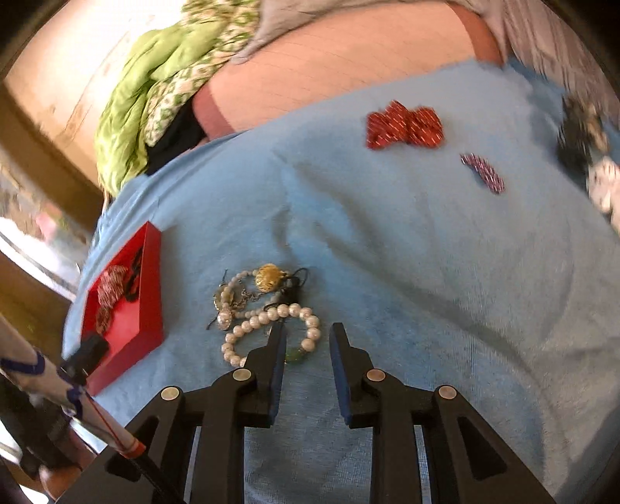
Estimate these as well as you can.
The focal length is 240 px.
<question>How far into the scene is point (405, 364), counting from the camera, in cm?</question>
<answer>The camera is 12.8 cm from point (405, 364).</answer>
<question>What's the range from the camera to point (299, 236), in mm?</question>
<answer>222 mm.</answer>
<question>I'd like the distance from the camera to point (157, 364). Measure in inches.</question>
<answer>I'd say 8.6 in.</answer>
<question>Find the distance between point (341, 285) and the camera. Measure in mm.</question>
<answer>176 mm from the camera.</answer>
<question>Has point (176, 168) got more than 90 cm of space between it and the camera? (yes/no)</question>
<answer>no</answer>
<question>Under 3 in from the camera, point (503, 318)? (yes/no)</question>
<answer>no</answer>
